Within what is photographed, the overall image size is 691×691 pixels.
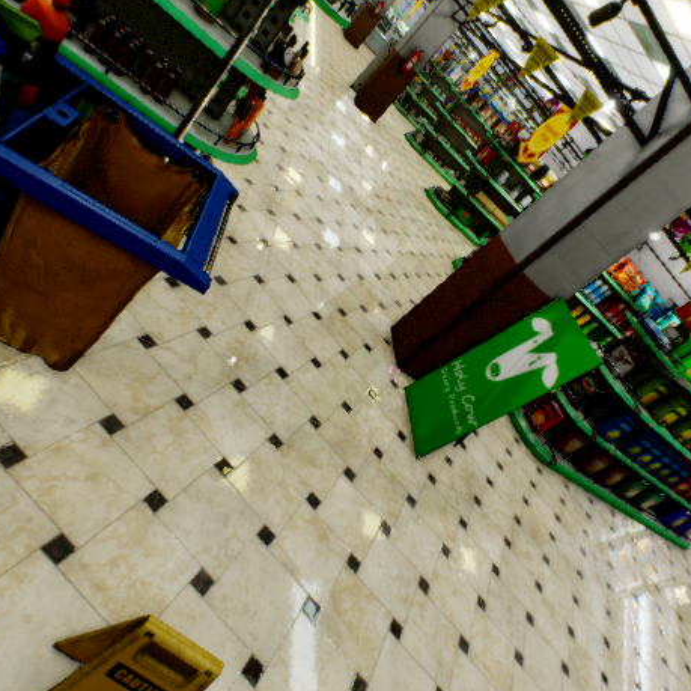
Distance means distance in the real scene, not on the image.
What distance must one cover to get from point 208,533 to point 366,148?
29.8ft

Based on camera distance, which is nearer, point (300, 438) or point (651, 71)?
point (300, 438)

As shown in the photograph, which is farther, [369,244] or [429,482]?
[369,244]

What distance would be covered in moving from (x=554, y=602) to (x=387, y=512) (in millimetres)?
2048

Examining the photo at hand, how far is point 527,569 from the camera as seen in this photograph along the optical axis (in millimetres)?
4236

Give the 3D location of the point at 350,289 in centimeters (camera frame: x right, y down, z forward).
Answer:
(7, -62, 528)

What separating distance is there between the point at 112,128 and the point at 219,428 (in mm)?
1666

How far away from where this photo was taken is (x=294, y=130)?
7373mm

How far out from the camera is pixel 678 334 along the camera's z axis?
5326mm

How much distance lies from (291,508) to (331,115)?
28.7 feet

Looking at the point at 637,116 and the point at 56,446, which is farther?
the point at 637,116

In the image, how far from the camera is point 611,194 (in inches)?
145

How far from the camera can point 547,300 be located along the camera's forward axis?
4.36 m

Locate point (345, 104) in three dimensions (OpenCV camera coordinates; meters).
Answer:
(0.04, -5.66, 11.19)

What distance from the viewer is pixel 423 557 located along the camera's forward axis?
135 inches

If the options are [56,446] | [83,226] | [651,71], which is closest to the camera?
[83,226]

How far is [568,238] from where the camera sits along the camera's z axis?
3.93 metres

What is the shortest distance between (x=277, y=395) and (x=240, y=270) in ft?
4.04

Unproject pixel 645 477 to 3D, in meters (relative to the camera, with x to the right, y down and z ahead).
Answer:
(4.10, 1.81, 6.26)

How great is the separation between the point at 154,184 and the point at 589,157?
3.71m

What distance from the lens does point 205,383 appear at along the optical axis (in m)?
3.09

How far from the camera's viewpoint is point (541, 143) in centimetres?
545

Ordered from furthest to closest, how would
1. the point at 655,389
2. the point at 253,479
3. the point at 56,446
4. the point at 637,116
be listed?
the point at 655,389
the point at 637,116
the point at 253,479
the point at 56,446
